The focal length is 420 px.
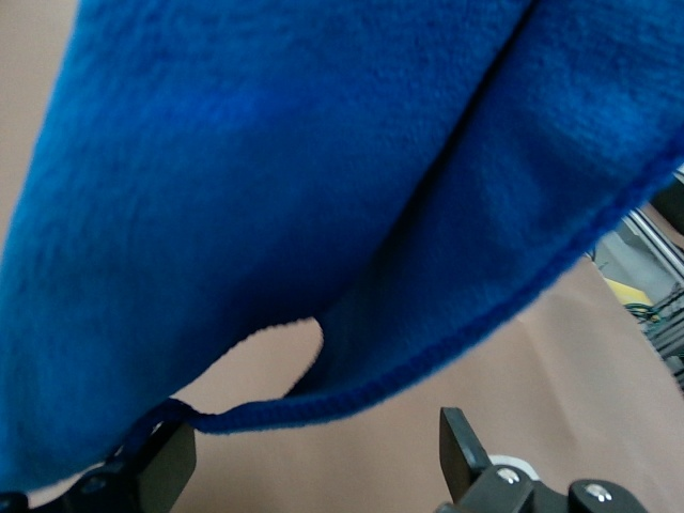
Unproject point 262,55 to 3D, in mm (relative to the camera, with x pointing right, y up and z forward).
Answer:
(-15, 36, 73)

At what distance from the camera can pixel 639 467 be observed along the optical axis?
506 mm

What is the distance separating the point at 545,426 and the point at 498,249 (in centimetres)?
48.4

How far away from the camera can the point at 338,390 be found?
0.347 ft

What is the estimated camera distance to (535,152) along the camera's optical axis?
7.9 centimetres

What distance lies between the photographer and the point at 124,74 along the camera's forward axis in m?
0.068

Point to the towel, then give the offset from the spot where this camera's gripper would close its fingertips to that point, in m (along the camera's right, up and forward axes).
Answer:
(322, 192), offset (0.005, 0.077, -0.073)

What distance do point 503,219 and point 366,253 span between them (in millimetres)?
35

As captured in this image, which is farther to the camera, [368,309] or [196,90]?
[368,309]

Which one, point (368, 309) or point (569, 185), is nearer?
point (569, 185)

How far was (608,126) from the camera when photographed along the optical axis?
72 millimetres

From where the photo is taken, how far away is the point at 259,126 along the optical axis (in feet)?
0.261

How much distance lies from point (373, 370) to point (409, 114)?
0.199ft

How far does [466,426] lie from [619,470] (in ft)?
1.623

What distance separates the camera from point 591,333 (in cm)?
68.0

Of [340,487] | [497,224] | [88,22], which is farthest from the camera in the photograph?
[340,487]

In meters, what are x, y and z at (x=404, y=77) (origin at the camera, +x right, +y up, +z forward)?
(0.012, 0.036, 0.081)

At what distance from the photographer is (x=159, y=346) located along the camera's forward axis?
0.100 meters
